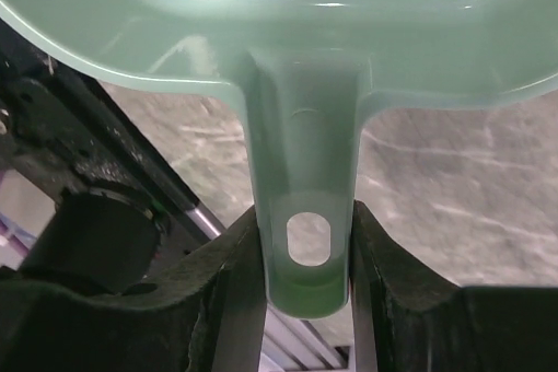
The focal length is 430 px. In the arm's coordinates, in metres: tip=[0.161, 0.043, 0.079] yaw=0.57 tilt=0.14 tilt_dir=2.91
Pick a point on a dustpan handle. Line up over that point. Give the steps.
Dustpan handle: pixel (301, 140)
Spot straight below the gripper: (310, 211)
Gap right in the picture ≈ 0.002 m
Gap up in the picture ≈ 0.050 m
Picture right, in the arm's axes = (cos(yaw), sin(yaw)) = (cos(0.57), sin(0.57)) = (0.842, 0.540)
Picture up, in the arm's axes = (-sin(yaw), cos(yaw)) = (-0.540, 0.842)
Move = gap right × picture right + gap up × picture up = 0.002 × (0.842, 0.540) + 0.050 × (-0.540, 0.842) = (-0.025, 0.043) m
New position = tip + move = (0.161, 0.043) + (-0.025, 0.043) = (0.136, 0.086) m
Length of the move = √((-0.025)² + 0.043²) = 0.050 m
Lined up already (within 0.02 m)? 0.050 ≥ 0.02, so no
